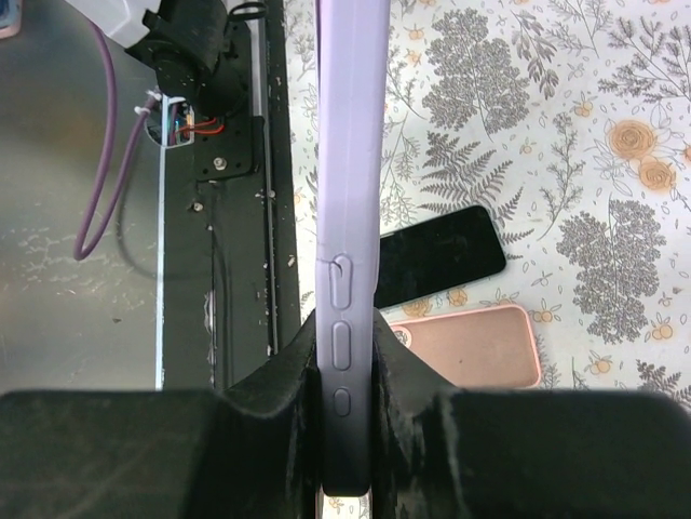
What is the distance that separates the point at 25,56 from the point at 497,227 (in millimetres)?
667

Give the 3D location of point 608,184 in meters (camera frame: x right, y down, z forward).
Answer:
(0.242, -0.075, 0.392)

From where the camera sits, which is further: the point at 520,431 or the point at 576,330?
the point at 576,330

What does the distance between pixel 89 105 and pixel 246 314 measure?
0.359 metres

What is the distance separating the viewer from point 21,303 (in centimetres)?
49.7

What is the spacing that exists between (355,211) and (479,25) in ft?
1.530

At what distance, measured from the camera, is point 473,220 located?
40.3 centimetres

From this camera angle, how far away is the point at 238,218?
461mm

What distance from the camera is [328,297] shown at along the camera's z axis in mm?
85

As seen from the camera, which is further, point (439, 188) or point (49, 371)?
point (49, 371)

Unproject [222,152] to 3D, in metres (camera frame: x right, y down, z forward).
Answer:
(-0.142, -0.124, 0.473)

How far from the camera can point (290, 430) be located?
6.0 centimetres

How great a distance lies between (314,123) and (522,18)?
0.806ft

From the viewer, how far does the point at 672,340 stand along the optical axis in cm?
35.6

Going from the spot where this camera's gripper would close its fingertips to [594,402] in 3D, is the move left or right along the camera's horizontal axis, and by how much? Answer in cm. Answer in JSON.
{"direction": "right", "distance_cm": 2.1}

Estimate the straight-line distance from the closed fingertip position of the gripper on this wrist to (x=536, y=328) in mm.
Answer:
289

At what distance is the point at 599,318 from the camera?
37.1 cm

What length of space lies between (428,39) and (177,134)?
12.13 inches

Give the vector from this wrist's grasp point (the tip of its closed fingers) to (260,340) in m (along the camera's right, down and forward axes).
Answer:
(-0.089, 0.058, 0.280)

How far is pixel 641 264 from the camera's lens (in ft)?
1.223

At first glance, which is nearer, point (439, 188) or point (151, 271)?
point (439, 188)

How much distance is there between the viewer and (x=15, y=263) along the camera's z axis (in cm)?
51.1

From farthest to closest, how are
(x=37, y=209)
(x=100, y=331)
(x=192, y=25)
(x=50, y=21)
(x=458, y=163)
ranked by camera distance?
(x=50, y=21) → (x=37, y=209) → (x=100, y=331) → (x=458, y=163) → (x=192, y=25)

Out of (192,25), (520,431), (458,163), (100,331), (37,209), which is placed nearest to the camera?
(520,431)

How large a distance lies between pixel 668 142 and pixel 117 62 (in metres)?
0.637

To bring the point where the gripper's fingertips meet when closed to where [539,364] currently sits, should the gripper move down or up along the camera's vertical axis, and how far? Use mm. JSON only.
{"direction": "down", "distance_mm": 68}

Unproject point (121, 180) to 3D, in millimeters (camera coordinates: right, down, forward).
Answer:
(-273, -100, 502)
